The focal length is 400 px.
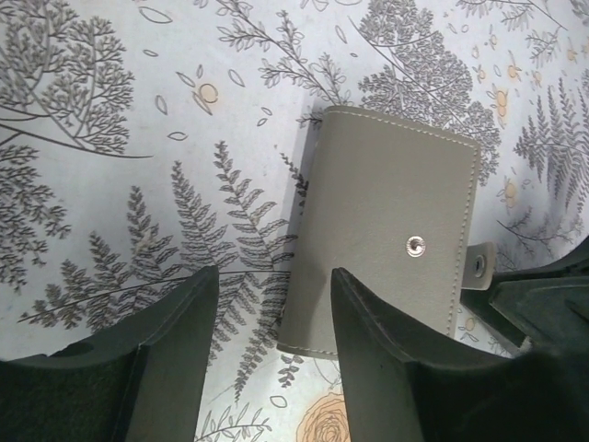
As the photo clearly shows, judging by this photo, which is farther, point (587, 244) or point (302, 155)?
point (587, 244)

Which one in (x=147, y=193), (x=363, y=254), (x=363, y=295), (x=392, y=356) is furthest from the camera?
(x=363, y=254)

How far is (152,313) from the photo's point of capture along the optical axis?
0.096m

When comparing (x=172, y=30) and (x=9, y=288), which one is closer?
(x=9, y=288)

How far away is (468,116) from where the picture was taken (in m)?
0.240

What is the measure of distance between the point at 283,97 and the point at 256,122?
1.8 centimetres

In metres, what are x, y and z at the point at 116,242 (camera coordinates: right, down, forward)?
(-0.060, 0.007, 0.132)

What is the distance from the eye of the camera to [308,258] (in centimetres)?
16.1

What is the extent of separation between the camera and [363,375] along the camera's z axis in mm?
95

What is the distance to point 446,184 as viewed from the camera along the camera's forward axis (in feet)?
0.579

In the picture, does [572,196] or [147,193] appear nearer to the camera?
[147,193]

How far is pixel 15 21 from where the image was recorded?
0.383 feet

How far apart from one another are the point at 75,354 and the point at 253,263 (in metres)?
0.095

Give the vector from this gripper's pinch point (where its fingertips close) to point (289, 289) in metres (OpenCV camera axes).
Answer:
(0.005, 0.008, 0.013)

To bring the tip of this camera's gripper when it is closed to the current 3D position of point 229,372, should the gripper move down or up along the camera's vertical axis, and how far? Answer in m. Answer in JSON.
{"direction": "down", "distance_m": 0.039}

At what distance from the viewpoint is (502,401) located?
1.73 inches

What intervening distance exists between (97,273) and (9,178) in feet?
0.127

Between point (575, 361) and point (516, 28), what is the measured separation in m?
0.304

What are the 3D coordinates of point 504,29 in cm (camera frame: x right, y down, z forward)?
(13.8, -12.5, 26.3)

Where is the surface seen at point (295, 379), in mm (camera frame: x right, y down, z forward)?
(1, 69, 170)

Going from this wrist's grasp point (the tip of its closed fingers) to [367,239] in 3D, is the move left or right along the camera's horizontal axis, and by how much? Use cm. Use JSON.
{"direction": "right", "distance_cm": 3.8}

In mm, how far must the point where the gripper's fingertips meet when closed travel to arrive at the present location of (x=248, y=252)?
17

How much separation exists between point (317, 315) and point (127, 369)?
10.6 cm

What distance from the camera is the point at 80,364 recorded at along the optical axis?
60 millimetres

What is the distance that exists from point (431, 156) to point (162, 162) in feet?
0.369

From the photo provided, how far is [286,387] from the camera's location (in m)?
0.168

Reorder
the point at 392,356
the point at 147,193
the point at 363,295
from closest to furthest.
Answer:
1. the point at 392,356
2. the point at 363,295
3. the point at 147,193
